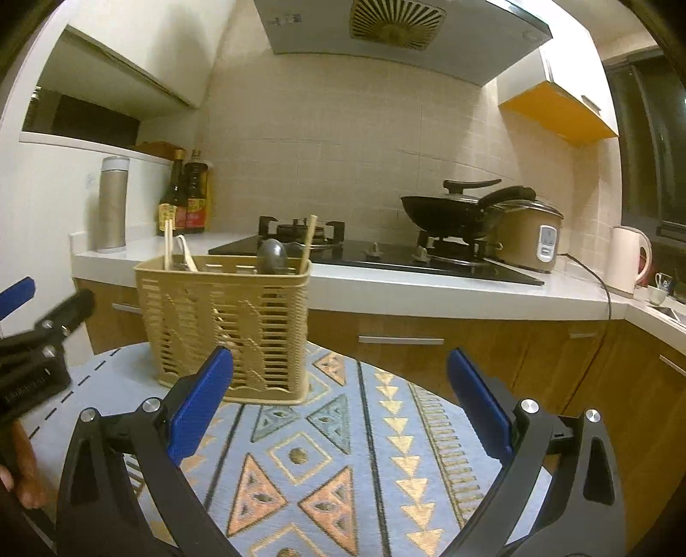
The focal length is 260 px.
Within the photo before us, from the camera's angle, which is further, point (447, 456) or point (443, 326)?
point (443, 326)

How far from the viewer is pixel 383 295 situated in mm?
381

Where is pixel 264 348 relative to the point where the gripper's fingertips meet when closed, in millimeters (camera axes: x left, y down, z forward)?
(75, 30, 109)

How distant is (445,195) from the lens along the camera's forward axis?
0.61 metres

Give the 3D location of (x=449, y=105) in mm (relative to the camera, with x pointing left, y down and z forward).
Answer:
(-435, -703, 833)

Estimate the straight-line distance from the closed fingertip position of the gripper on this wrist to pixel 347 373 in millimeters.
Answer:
214

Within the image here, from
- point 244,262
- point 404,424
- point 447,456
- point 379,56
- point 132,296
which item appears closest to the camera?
point 447,456

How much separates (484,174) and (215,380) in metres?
1.13

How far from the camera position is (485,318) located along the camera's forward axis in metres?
0.40

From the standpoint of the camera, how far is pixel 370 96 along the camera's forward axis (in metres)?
0.82

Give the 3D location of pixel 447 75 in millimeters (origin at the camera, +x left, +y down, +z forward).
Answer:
(-441, -858, 796)

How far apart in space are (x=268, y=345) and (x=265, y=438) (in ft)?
0.30

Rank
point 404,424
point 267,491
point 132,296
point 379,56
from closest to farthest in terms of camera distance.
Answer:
point 267,491 < point 404,424 < point 132,296 < point 379,56

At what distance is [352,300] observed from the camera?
0.38 metres

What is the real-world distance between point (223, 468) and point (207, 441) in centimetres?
3.5

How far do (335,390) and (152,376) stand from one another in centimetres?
23.8

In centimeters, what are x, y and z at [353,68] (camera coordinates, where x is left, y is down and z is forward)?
(-4.2, -82.3, 78.9)

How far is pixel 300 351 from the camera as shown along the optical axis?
24.9 centimetres

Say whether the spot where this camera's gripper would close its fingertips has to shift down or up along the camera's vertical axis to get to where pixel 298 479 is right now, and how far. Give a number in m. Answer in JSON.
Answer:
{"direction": "down", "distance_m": 0.127}

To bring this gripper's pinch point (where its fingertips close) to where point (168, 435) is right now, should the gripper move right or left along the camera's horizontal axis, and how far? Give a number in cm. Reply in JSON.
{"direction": "left", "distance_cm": 5.3}

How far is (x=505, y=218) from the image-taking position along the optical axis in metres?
0.81

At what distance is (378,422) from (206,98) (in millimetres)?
1192

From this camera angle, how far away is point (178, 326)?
22.4cm

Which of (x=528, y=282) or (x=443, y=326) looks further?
(x=528, y=282)

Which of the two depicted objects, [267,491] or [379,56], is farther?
[379,56]

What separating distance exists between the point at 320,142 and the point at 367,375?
831mm

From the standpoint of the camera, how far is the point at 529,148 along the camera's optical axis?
872 mm
